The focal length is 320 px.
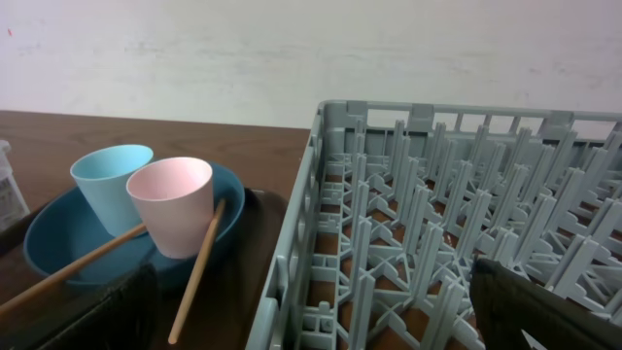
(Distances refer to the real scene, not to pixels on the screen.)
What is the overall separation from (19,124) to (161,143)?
1.106 feet

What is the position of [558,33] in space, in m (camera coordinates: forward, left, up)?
(0.491, -0.393, 0.220)

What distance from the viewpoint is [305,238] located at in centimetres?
27.1

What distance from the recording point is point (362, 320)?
0.697 feet

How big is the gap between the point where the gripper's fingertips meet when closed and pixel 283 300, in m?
0.11

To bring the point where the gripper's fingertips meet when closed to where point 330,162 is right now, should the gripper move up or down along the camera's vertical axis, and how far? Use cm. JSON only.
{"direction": "up", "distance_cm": 5.1}

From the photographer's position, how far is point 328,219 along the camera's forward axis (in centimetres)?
36.5

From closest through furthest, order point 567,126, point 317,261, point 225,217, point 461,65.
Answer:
1. point 317,261
2. point 225,217
3. point 567,126
4. point 461,65

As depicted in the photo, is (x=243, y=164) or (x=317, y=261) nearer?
(x=317, y=261)

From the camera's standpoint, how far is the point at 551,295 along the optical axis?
0.226 feet

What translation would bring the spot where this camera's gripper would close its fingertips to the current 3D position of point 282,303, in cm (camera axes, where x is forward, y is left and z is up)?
(9.6, 1.5, -4.4)

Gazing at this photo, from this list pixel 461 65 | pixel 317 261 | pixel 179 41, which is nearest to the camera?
pixel 317 261

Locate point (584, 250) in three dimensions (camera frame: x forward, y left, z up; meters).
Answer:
(0.232, -0.205, -0.057)

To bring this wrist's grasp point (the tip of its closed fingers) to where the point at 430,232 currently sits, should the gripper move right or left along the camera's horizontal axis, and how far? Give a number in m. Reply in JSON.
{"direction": "right", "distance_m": 0.092}

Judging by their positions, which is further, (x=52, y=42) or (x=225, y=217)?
(x=52, y=42)

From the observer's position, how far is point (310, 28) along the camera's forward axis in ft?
1.76

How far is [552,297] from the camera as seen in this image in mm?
68

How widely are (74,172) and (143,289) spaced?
0.28 meters

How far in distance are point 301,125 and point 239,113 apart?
12.8 cm

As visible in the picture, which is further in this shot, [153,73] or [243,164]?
[153,73]

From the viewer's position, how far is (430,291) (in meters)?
0.28

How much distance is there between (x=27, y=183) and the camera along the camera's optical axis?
45.3 cm

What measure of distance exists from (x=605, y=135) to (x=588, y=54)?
0.435 ft

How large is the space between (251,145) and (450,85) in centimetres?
36.6

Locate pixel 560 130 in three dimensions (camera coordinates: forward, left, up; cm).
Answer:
(43.4, -35.1, 6.0)

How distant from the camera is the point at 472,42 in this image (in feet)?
1.68

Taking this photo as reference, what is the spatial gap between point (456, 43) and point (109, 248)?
0.56 metres
